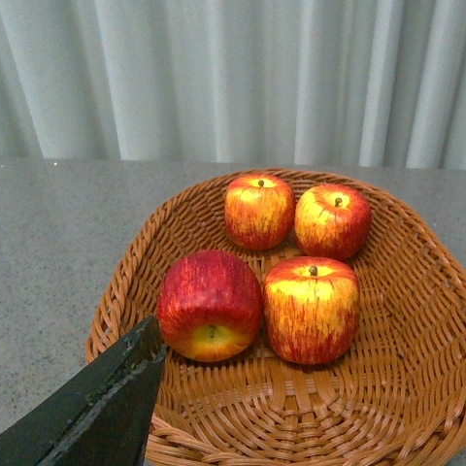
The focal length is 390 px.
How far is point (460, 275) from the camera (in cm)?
26.5
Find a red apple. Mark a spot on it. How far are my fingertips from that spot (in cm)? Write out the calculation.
Where the fingertips would meet: pixel (313, 320), depth: about 10.2 cm
Red apple: pixel (259, 201), depth: about 35.7 cm
Ahead = object depth - fingertip depth = 35.7 - 10.2 = 25.5 cm
Right of the fingertips: about -2.7 cm
Down from the fingertips: about -5.6 cm
Distance = sqrt(ahead^2 + right^2 + down^2) = sqrt(25.5^2 + (-2.7)^2 + (-5.6)^2) = 26.2 cm
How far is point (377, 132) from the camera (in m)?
0.635
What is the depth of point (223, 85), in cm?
60.1
